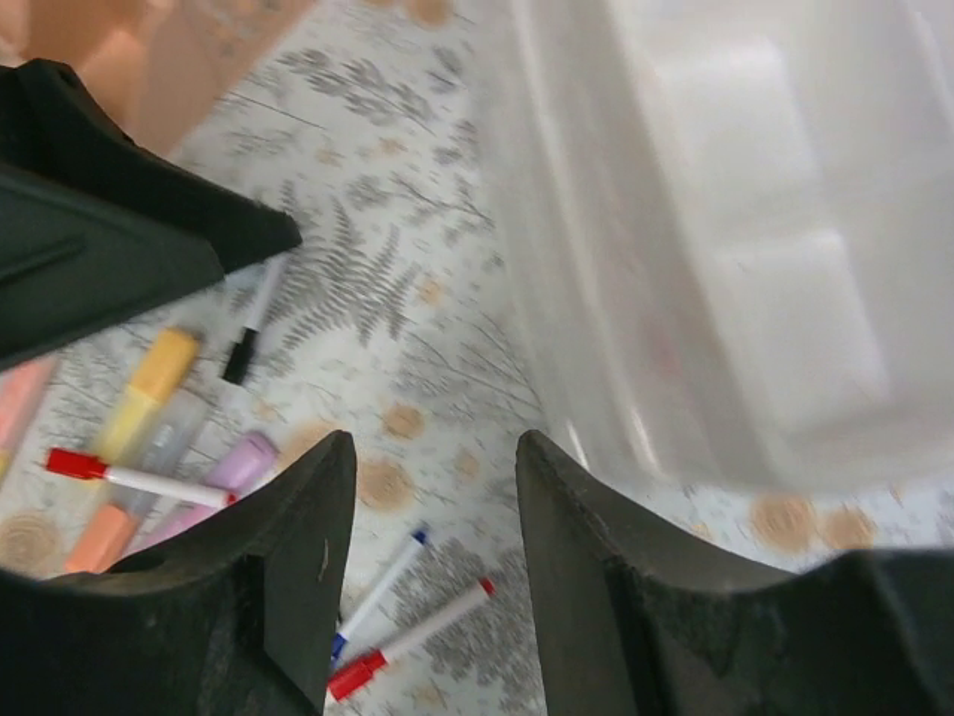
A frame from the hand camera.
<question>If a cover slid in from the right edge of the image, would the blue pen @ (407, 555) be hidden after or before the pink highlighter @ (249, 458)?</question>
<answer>Before</answer>
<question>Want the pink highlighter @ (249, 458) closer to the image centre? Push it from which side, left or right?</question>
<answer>Left</answer>
